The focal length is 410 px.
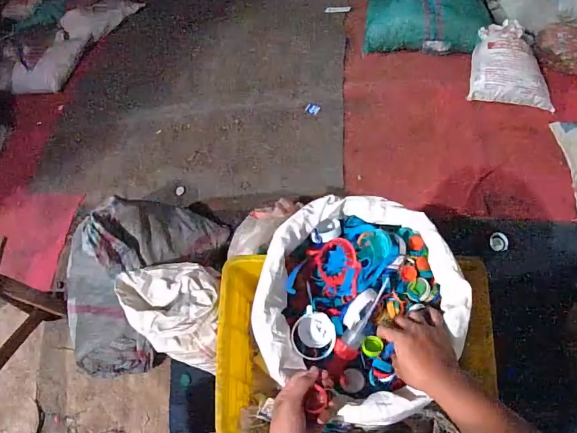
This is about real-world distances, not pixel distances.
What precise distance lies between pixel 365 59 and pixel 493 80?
686 millimetres

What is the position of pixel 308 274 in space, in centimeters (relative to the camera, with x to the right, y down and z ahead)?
(3.4, 9.7, 68.5)

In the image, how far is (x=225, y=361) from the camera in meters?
0.888

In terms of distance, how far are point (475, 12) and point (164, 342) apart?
7.083ft

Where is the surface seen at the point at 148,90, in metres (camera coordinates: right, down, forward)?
(-0.836, -0.737, 2.227)

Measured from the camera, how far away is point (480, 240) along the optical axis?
4.832ft

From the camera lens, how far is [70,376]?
156.9cm

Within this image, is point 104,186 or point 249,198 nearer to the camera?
point 249,198

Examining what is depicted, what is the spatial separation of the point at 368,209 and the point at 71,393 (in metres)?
1.611

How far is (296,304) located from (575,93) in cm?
197.7

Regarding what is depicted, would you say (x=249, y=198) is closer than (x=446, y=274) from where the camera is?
No

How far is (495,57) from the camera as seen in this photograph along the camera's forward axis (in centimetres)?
172.9

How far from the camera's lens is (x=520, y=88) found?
5.476ft

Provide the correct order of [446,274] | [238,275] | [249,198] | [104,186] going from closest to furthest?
[446,274] < [238,275] < [249,198] < [104,186]

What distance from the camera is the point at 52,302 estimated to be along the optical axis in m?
1.515

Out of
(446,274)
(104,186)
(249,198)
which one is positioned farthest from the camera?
(104,186)

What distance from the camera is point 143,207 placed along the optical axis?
4.709 ft

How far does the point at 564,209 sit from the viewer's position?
140.1 centimetres

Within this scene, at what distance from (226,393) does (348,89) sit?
1.546 metres

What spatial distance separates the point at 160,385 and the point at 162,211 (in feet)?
2.080

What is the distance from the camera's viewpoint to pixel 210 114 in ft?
6.653

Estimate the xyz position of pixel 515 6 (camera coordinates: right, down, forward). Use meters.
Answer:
(1.182, -1.287, 1.902)
